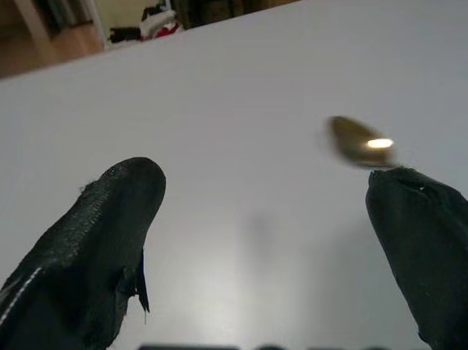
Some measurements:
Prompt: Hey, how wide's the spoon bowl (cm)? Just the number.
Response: 2.9

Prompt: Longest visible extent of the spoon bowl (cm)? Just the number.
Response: 5.9

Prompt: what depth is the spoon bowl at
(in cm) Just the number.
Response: 23.9

